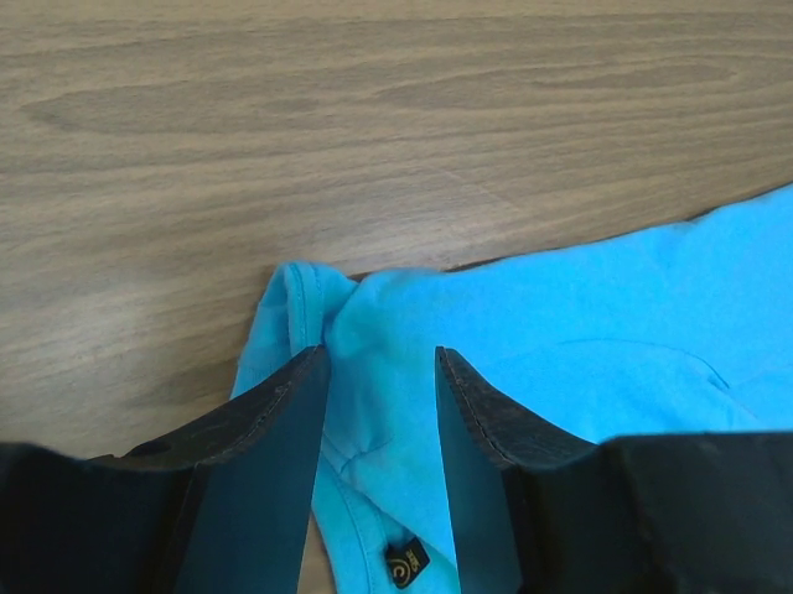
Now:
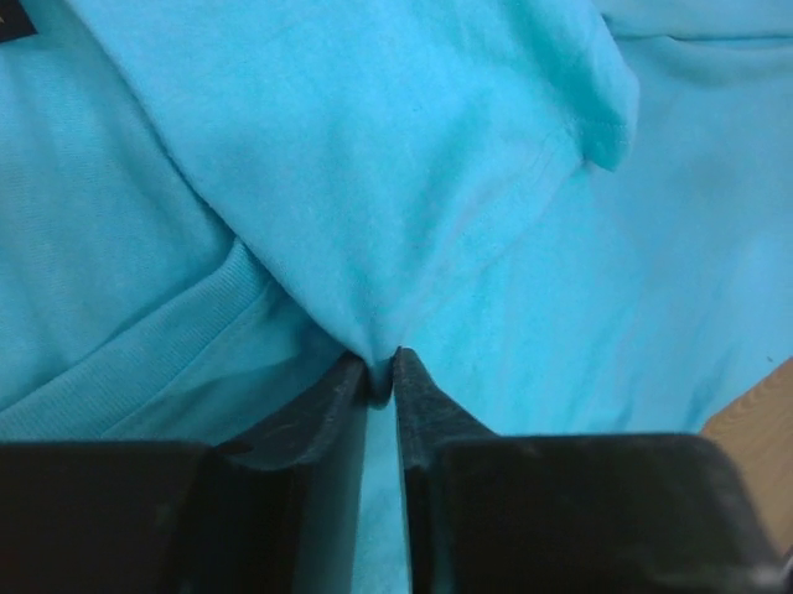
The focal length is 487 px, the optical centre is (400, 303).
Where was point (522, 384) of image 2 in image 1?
out of view
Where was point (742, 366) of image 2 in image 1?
out of view
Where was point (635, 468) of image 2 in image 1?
on the gripper
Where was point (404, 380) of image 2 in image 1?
on the gripper
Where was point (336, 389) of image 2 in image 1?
on the gripper
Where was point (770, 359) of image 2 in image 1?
out of view
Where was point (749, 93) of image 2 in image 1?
out of view
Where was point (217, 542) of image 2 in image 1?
on the gripper
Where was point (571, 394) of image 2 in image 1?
out of view
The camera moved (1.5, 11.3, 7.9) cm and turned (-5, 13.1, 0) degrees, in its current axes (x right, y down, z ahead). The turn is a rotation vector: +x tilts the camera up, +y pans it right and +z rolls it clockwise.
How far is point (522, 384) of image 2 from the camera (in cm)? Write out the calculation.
Same point in image 1: out of view, so can't triangulate
Depth by eye ≈ 19.7 cm
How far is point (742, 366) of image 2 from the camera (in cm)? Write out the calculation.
Same point in image 1: out of view, so can't triangulate
Depth by eye ≈ 33.2 cm
